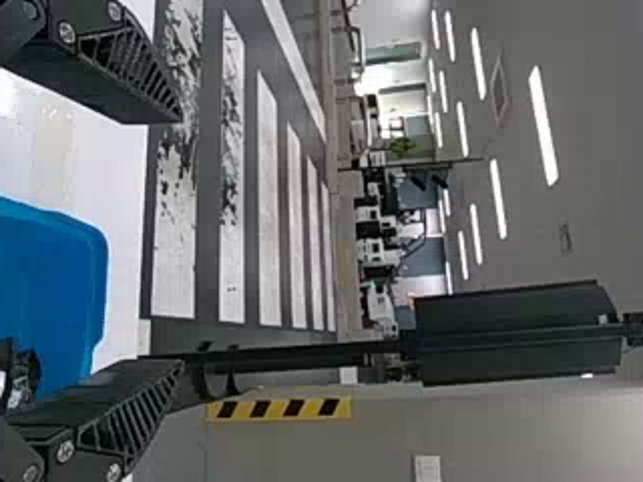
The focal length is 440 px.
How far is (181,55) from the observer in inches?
99.40

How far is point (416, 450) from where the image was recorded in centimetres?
217.0

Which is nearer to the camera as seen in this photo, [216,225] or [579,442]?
[579,442]

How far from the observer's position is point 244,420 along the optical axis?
7.826ft

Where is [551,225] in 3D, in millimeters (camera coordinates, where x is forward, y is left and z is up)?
(4579, -2480, 162)

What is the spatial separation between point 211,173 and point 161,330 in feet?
3.650

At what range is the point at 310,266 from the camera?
17.535 feet

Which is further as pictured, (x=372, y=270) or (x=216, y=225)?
(x=372, y=270)

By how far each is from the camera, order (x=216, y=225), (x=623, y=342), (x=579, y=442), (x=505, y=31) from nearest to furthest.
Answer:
(x=623, y=342) < (x=579, y=442) < (x=216, y=225) < (x=505, y=31)

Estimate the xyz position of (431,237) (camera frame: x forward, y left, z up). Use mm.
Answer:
(11282, -2864, 78)

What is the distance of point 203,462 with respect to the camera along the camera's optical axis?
235.0cm

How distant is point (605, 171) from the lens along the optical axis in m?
3.237

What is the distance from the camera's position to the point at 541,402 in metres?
2.097

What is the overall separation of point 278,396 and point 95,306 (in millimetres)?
2166

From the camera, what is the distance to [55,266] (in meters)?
0.471

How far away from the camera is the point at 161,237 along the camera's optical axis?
2157 millimetres

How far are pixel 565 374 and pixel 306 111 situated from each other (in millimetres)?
5083

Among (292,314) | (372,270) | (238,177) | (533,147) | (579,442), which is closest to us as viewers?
(579,442)

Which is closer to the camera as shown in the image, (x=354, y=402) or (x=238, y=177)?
(x=354, y=402)

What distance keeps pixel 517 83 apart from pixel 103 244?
19.483 ft

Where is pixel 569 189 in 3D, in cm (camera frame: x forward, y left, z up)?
(399.8, -234.3, 48.4)

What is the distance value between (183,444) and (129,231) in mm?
1860

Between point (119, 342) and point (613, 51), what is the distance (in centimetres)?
360.6
